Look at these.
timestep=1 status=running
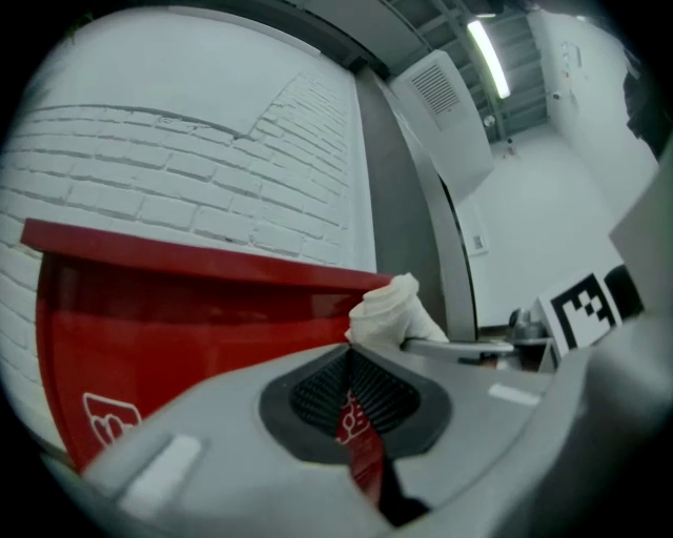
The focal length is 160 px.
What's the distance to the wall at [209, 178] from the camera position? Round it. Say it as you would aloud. Twenty-seven centimetres.
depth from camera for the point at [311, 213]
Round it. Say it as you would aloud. Forty-three centimetres.
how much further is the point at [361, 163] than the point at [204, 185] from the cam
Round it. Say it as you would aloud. Thirty-six centimetres.
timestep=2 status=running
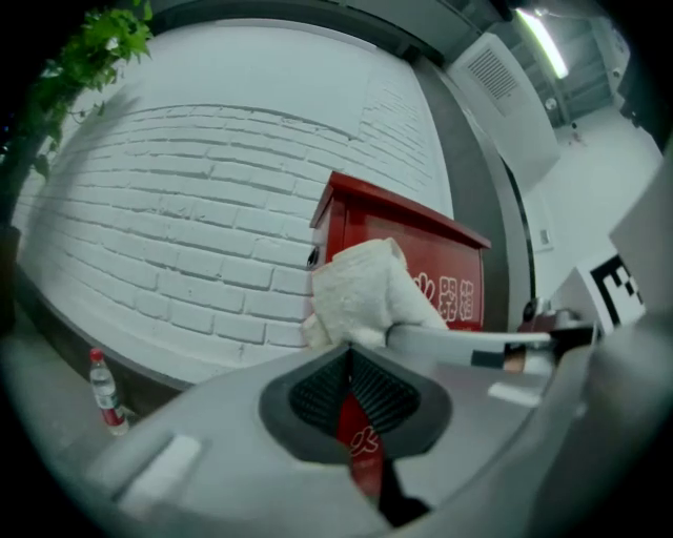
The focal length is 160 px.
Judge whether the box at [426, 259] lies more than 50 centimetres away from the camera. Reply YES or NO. NO.
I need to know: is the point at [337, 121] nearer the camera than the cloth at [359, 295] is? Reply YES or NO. NO.
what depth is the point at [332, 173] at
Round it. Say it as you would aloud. Sixteen centimetres.
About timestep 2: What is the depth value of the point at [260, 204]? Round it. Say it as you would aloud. Thirty-six centimetres.
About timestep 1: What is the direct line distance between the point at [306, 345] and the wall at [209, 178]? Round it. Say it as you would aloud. Forty-one centimetres.
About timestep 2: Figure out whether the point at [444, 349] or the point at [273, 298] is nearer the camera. The point at [444, 349].
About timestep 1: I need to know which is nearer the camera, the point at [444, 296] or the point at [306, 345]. The point at [306, 345].
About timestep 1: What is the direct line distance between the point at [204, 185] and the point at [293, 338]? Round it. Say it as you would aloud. Thirty-nine centimetres.
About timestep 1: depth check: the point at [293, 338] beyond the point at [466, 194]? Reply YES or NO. NO.
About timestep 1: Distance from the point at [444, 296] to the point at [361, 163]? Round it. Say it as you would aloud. Sixty-two centimetres.
